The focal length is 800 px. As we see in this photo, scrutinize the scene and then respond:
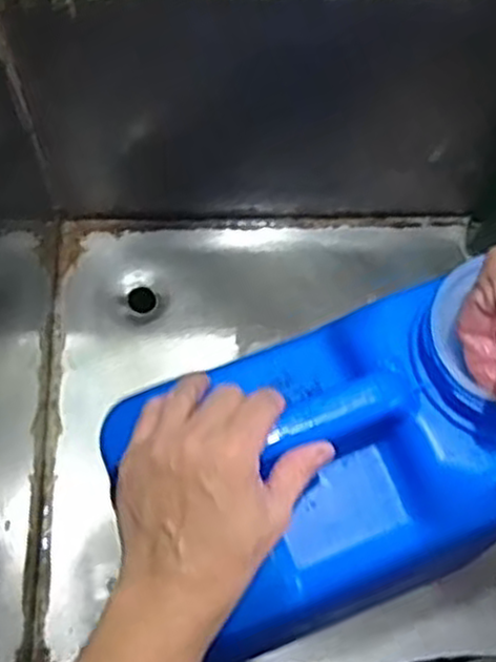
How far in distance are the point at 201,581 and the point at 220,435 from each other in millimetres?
71

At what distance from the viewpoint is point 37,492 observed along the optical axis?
32.72 inches

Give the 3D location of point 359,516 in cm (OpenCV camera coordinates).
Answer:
(6.8, 11.3, 49.6)

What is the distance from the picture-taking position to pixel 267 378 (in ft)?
1.776

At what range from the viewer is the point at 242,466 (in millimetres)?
403

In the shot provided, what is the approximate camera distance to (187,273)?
3.088 feet

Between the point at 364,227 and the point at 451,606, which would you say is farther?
the point at 364,227

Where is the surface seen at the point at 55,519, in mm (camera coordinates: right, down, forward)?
(-201, 196, 828)

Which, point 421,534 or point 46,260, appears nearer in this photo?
point 421,534

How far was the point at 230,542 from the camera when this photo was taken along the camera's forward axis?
1.300ft

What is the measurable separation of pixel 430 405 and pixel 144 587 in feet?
0.684

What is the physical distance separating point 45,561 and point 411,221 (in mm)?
574

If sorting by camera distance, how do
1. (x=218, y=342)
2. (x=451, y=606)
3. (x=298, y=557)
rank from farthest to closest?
(x=218, y=342), (x=451, y=606), (x=298, y=557)

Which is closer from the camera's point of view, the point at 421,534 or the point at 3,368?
the point at 421,534

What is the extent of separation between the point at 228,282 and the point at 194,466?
0.557 m

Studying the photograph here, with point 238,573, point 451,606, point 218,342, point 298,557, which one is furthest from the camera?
point 218,342

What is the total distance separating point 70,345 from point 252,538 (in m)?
0.538

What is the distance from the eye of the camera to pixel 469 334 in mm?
471

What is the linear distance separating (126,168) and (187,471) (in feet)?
2.088

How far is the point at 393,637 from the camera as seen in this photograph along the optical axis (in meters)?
0.822

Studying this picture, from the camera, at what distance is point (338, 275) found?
0.943 metres

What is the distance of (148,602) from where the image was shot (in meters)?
0.383

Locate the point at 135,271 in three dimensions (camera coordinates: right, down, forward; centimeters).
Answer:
(-13.4, -7.0, 93.2)
